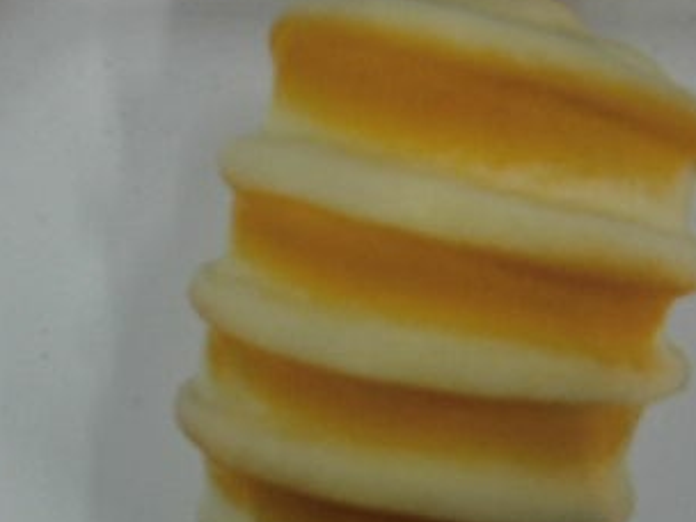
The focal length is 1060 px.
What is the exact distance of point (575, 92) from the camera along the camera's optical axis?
0.12 meters

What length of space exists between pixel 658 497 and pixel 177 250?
83 mm

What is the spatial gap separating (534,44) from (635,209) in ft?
0.08

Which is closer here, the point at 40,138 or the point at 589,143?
the point at 589,143

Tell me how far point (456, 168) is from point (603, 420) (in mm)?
35

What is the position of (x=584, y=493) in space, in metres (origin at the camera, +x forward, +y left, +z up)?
(0.128, -0.028, -0.028)

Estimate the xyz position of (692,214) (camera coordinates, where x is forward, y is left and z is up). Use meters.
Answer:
(0.157, -0.050, 0.007)

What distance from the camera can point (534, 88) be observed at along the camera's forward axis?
12.1 cm

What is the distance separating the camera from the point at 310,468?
0.410 feet

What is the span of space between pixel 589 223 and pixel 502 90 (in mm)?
18

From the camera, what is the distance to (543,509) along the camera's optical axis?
0.13 metres

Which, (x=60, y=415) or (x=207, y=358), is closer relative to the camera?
(x=207, y=358)

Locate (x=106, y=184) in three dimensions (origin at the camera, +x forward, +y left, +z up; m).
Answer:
(0.158, 0.036, 0.011)

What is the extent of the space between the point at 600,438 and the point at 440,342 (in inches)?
0.97

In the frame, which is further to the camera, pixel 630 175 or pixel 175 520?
pixel 175 520

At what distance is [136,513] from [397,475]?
6.3 centimetres

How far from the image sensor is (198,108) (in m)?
0.15

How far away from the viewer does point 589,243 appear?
121 mm

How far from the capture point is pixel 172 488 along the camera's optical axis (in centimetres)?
16.8

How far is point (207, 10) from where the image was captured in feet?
0.50

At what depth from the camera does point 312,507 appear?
12.9 cm
